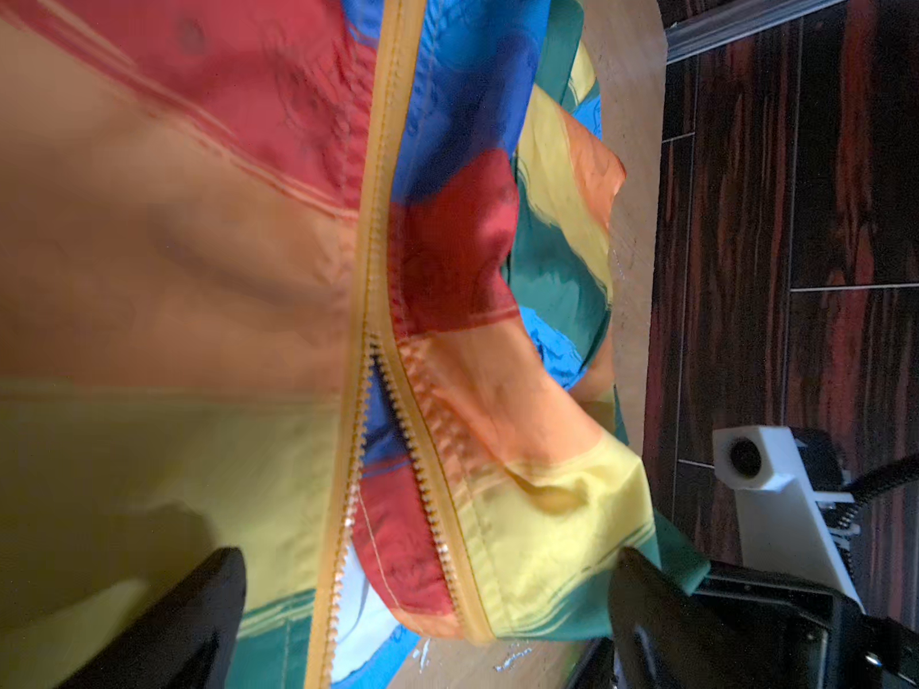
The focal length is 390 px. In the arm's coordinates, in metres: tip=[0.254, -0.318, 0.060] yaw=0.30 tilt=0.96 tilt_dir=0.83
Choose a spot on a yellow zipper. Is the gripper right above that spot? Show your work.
Yellow zipper: at (394, 39)
Where the gripper would land: (318, 525)
Gap right in the picture ≈ 0.028 m
Gap up in the picture ≈ 0.147 m
Picture right, in the arm's axes = (cos(yaw), sin(yaw)) = (cos(0.30), sin(0.30)) = (0.955, 0.296)
Picture up, in the arm's axes = (-sin(yaw), cos(yaw)) = (-0.296, 0.955)
Move = gap right · picture right + gap up · picture up = 0.028 · (0.955, 0.296) + 0.147 · (-0.296, 0.955) = (-0.017, 0.149) m
Target = tip + move = (0.254, -0.318) + (-0.017, 0.149) = (0.237, -0.169) m
Length of the move = √((-0.017)² + 0.149²) = 0.150 m
Lined up (within 0.02 m)? 0.150 ≥ 0.02, so no
